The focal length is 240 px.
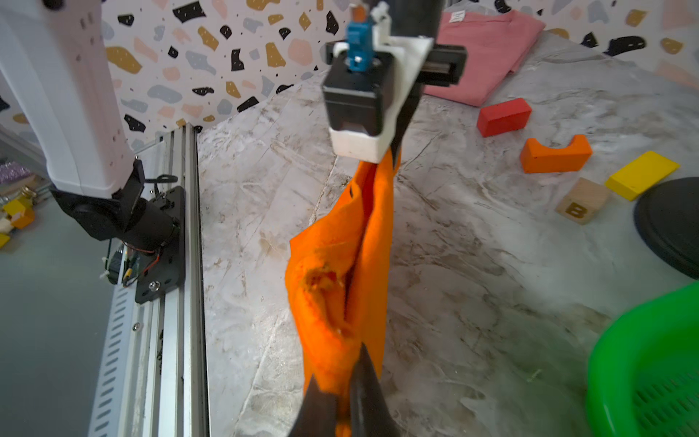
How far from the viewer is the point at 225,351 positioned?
0.292 m

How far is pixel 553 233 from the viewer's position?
27.1cm

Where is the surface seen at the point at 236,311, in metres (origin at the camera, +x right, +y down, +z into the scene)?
(-0.139, 0.113, 0.315)

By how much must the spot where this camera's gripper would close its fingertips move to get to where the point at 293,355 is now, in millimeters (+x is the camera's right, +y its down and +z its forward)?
(-57, 93, 176)

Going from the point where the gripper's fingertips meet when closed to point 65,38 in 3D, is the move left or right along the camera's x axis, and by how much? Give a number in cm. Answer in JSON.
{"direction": "left", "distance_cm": 20.2}

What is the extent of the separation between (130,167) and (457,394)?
0.426 m

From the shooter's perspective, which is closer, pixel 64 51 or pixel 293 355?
pixel 64 51

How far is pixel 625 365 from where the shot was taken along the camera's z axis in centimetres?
14.0

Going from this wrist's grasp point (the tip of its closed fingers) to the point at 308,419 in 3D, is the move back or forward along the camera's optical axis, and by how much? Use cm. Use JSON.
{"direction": "back", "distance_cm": 3.5}

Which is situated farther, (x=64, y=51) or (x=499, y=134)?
(x=499, y=134)

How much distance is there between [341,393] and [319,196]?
0.321m

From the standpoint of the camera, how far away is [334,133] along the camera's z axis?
137mm

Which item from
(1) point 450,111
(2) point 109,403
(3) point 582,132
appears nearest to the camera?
(2) point 109,403

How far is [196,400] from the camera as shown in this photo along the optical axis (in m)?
0.273

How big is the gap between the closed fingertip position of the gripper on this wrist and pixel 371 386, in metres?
0.026

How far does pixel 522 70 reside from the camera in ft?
1.368

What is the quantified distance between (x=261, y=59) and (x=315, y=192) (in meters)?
0.381

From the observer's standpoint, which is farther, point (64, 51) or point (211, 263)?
point (211, 263)

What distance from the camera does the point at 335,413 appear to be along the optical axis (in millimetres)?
64

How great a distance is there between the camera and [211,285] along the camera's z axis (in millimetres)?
344

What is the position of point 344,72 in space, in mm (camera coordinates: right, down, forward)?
(0, -66, 120)

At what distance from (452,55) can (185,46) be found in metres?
0.571

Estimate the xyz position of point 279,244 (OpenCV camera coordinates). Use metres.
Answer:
(-0.093, 0.037, 0.352)

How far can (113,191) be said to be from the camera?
11.33 inches

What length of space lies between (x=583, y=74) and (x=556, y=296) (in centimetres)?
35.1

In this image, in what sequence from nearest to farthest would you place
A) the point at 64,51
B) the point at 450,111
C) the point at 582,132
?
1. the point at 64,51
2. the point at 582,132
3. the point at 450,111

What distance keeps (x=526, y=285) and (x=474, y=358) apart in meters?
0.090
